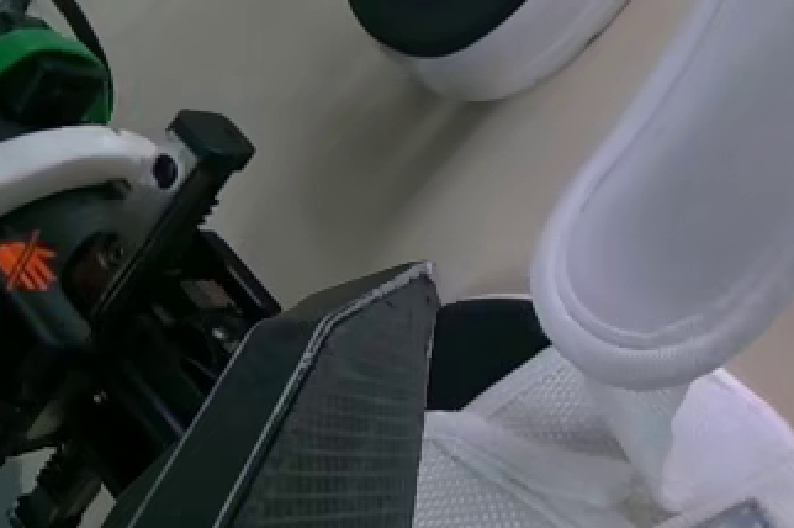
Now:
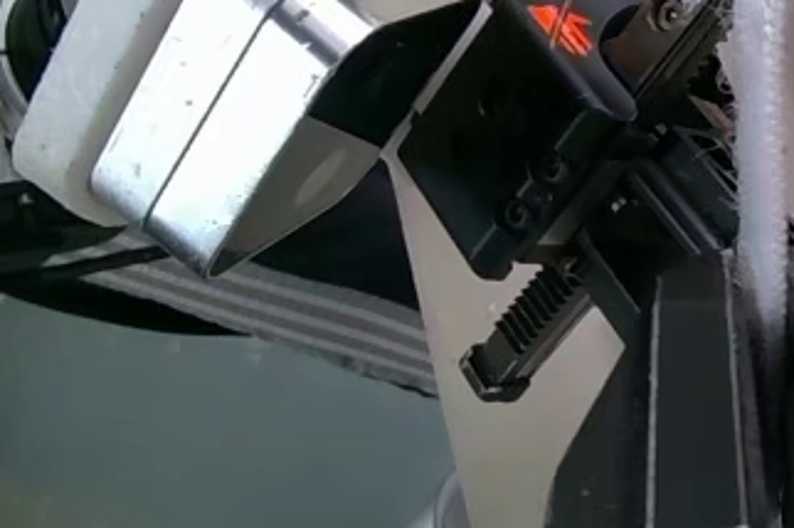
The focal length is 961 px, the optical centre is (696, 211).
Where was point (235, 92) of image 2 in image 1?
out of view
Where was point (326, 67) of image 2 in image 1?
out of view
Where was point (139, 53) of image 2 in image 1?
out of view
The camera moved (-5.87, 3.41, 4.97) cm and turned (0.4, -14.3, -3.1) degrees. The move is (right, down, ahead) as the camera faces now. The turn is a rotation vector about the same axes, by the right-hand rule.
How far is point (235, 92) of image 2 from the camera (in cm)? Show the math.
Match in image 1: out of view, so can't triangulate
Depth by eye: about 10.9 cm
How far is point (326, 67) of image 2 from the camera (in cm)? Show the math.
Match in image 1: out of view, so can't triangulate
Depth by eye: about 10.8 cm
